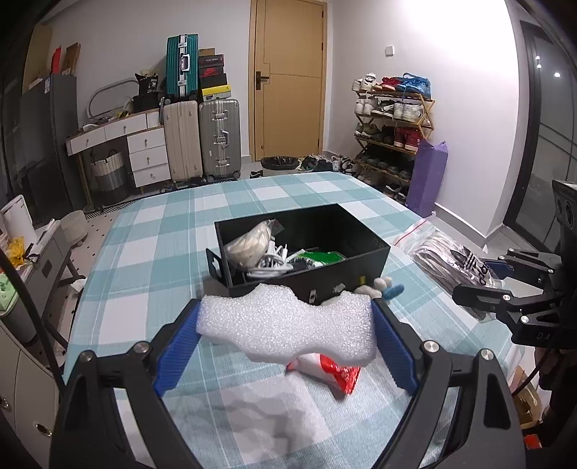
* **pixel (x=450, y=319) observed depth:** 9 in
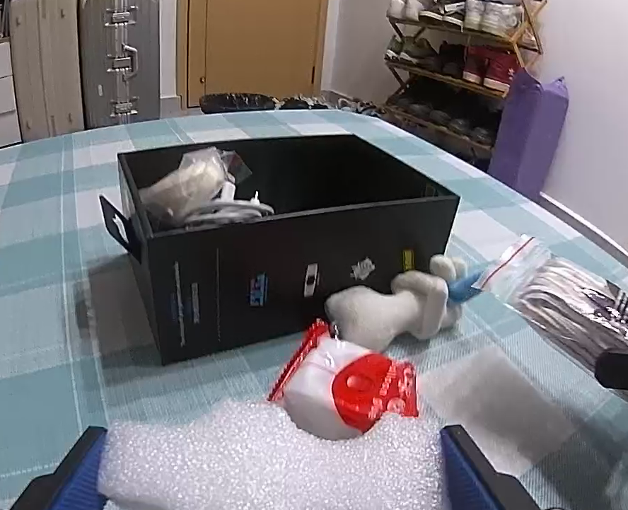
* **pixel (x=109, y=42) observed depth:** 61 in
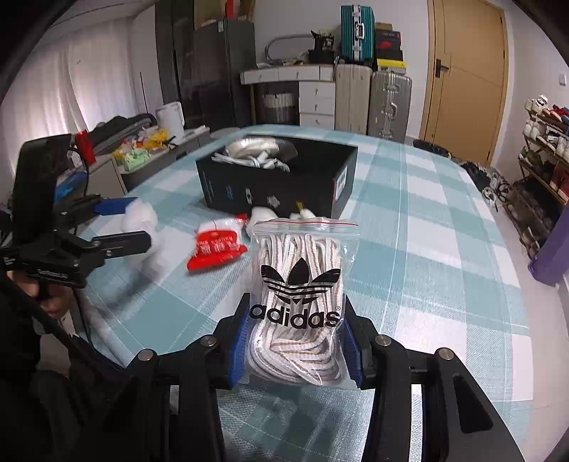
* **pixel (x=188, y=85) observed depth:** 75 in
